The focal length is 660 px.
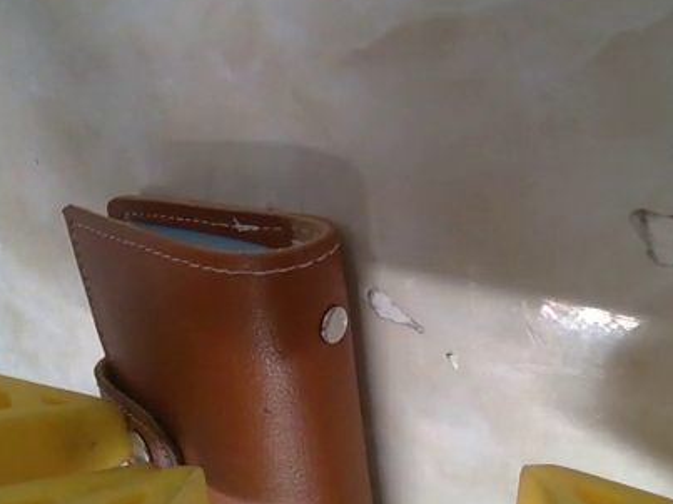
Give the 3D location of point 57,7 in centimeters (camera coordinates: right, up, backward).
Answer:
(-6.5, 5.7, -15.3)

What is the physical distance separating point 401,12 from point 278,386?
6.4 centimetres

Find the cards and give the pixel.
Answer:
[212, 239]

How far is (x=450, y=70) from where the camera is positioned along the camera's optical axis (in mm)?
95

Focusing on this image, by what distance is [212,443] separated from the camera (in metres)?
0.131

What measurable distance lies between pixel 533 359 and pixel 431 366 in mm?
21

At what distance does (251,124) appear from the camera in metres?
0.126

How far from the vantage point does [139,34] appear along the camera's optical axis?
0.138m

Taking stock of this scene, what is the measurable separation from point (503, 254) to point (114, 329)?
0.092m

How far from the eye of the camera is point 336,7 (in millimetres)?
104

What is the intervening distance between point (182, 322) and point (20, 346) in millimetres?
154

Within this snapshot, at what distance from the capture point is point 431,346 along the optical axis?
0.117 m

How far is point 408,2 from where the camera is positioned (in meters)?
0.095

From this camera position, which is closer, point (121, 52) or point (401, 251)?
point (401, 251)

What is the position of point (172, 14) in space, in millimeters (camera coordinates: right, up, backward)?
(-32, 47, -129)

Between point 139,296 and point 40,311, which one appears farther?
point 40,311

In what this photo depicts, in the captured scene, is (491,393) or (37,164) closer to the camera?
(491,393)

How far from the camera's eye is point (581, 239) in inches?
3.59
